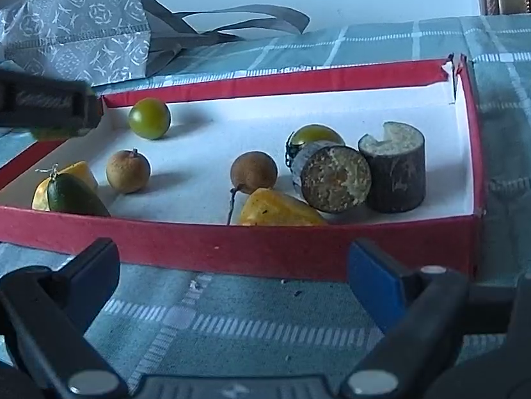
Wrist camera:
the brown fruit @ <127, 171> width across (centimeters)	3.0
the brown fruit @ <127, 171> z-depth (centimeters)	30.9
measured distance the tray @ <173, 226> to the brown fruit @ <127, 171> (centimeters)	10.5
